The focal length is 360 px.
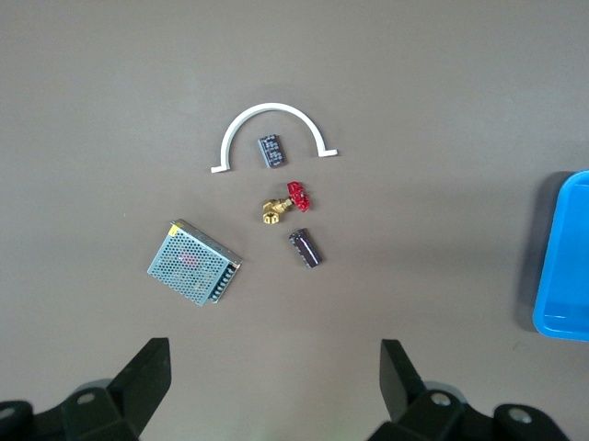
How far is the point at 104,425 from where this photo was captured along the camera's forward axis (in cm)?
8.7

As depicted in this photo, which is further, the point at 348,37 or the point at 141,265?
the point at 141,265

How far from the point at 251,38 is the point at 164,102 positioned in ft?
0.57

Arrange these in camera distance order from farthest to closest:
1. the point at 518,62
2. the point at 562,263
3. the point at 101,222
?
the point at 101,222 > the point at 562,263 > the point at 518,62

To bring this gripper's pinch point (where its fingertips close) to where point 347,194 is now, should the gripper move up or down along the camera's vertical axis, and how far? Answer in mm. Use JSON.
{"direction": "up", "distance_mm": 111}

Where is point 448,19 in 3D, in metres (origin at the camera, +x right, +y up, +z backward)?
(0.220, 0.298, -0.514)

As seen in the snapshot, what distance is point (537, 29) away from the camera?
50.6 cm

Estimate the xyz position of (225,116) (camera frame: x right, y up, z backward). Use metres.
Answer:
(-0.116, 0.173, -0.569)

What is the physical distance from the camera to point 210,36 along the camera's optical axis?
21.54 inches

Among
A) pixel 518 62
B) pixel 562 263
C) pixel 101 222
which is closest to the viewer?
pixel 518 62

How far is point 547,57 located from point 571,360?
48.8 centimetres

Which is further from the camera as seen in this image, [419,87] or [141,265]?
[141,265]

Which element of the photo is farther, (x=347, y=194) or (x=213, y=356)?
(x=213, y=356)

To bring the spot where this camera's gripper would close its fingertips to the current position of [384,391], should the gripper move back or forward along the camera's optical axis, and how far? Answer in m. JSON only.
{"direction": "back", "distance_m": 0.022}

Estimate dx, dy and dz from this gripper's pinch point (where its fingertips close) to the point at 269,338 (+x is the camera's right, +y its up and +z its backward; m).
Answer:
(-0.040, -0.142, -0.471)

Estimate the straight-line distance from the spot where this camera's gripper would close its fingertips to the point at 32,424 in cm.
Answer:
9.1

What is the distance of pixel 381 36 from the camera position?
52.6 centimetres

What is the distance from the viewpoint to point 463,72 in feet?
1.72

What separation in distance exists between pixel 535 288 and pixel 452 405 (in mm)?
588

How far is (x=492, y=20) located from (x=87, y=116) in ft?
2.12

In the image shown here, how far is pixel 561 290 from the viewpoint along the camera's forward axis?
570 millimetres

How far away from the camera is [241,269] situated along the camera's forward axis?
2.022ft

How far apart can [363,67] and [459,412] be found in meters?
0.53

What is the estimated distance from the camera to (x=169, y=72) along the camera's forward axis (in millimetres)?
563

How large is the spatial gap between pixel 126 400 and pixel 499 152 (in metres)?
0.58

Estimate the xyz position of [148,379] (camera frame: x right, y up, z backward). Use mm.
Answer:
(-54, -57, -129)

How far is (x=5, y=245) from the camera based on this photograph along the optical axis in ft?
2.12
